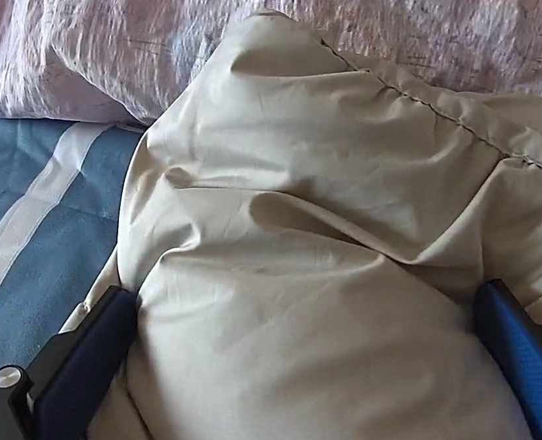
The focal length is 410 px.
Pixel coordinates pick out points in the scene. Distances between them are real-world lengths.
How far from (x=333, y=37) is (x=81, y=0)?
13.0cm

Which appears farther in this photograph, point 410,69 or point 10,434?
point 410,69

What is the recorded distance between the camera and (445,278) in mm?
101

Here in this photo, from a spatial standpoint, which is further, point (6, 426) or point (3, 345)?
point (3, 345)

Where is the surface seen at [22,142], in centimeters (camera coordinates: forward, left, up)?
(23.0, 16.7, 4.6)

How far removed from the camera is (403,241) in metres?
0.100

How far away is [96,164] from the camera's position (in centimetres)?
21.2

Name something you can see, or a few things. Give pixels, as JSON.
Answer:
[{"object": "beige padded garment", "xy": [320, 339]}]

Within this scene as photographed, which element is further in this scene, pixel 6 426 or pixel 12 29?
pixel 12 29

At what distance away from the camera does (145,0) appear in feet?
0.531

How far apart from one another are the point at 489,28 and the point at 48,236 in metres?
0.222

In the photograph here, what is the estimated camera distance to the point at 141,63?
17.4 centimetres

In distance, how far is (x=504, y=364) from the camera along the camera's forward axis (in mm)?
86

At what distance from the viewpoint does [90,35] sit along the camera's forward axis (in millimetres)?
171

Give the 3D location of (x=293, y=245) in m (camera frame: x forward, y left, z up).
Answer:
(0.095, -0.005, -0.006)

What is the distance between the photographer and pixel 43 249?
176mm

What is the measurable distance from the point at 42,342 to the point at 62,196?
0.086 m

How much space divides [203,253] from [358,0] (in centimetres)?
11.4
